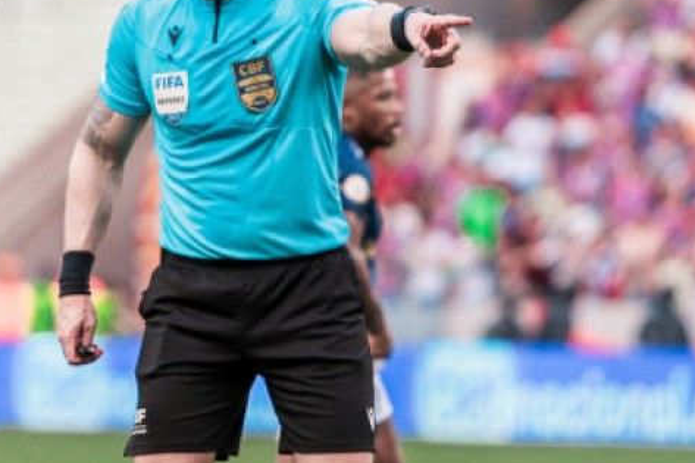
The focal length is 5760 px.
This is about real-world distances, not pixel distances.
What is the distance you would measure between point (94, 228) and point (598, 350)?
125 ft

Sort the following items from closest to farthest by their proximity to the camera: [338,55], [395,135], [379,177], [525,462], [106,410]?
[338,55] → [395,135] → [525,462] → [106,410] → [379,177]

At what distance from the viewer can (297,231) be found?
48.0ft

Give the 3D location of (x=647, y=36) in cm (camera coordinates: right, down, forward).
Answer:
(345, -225, 6656)

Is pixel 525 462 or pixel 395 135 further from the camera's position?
pixel 525 462

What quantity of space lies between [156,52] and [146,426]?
3.16ft

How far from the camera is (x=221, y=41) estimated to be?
14562 mm

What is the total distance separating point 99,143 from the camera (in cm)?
1541

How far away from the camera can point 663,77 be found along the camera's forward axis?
209 ft

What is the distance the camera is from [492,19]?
78092 mm

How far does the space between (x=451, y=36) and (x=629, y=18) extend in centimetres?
5565

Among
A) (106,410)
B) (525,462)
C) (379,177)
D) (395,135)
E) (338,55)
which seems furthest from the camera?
(379,177)

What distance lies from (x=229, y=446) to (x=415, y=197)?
49209 millimetres

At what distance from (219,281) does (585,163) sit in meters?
47.2

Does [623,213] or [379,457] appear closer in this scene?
[379,457]

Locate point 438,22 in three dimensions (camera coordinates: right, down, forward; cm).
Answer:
(21, -49, 1343)

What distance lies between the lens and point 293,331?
14.6 meters

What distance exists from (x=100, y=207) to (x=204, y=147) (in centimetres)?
84

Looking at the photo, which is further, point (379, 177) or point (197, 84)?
point (379, 177)

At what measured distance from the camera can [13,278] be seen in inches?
2441

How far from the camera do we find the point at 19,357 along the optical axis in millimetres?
55557

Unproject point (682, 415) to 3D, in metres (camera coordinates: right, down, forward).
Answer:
(3.00, 1.65, 51.71)

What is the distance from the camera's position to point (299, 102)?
14.5 meters
